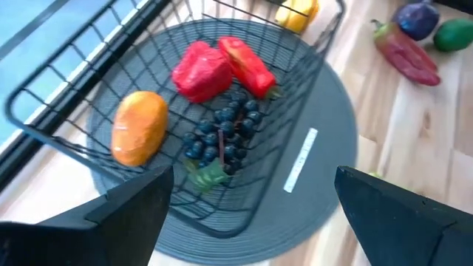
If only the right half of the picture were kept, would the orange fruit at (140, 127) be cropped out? yes
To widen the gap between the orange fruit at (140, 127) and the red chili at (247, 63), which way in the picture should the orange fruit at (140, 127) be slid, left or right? left
